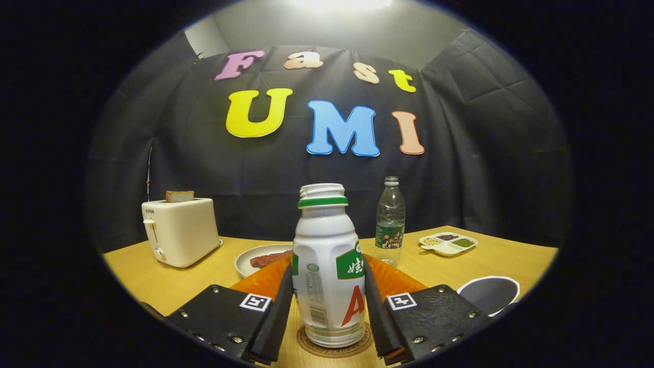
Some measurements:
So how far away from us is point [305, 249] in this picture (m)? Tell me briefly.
In camera coordinates, point [305, 249] has a depth of 0.099 m.
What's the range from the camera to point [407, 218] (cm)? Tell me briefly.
From where the picture was taken, point [407, 218] is about 70.2 cm away.
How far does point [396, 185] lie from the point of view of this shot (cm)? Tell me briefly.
The camera is separated from point [396, 185] by 32.5 cm.
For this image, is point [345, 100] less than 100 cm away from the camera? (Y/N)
Y
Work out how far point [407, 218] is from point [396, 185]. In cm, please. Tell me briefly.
A straight line from point [407, 218] to point [396, 185] would be 46.2 cm long.
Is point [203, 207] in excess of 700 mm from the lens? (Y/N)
N
